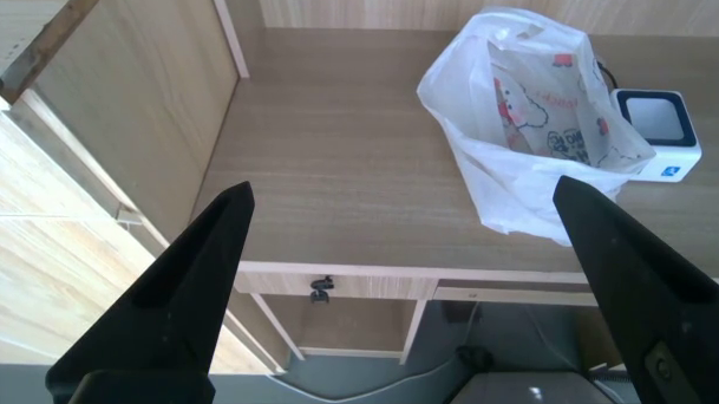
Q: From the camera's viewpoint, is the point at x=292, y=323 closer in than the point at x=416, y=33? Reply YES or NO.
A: NO
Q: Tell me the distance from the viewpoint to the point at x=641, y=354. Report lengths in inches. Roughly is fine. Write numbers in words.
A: three inches
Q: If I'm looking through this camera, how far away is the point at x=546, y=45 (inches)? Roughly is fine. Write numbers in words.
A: twenty-two inches
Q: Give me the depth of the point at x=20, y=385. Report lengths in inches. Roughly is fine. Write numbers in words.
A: forty-one inches
